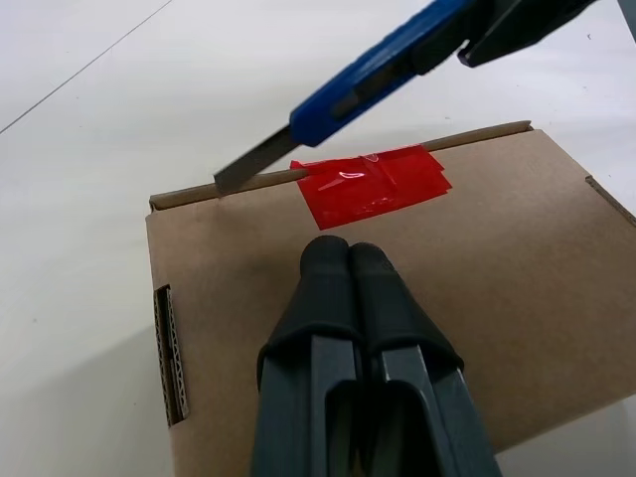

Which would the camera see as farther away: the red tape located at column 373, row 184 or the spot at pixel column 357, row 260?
the red tape located at column 373, row 184
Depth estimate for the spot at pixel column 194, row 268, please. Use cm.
around 11.3 centimeters
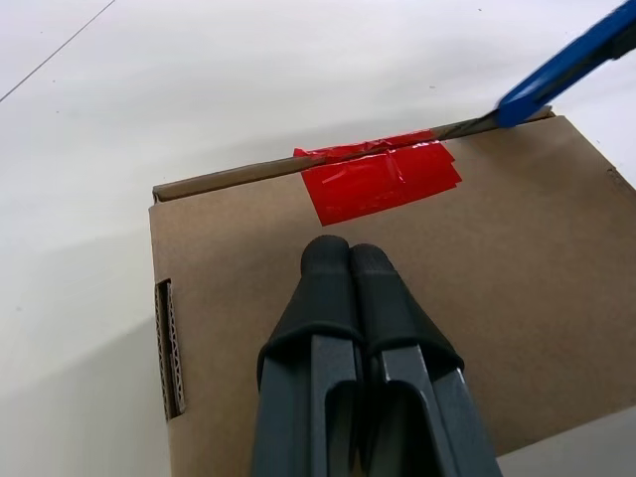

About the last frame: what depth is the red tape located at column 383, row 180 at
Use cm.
around 13.1 centimeters
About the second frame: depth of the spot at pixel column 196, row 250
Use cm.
around 11.1 centimeters
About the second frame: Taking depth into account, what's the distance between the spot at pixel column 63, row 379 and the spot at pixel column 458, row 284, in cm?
around 14.9 centimeters
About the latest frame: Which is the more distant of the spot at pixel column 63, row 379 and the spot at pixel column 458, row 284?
the spot at pixel column 63, row 379
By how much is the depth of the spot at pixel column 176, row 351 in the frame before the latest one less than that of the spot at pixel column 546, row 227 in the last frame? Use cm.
2.5 centimeters
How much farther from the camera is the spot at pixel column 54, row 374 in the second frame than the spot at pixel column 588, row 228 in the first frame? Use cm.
2.1 centimeters
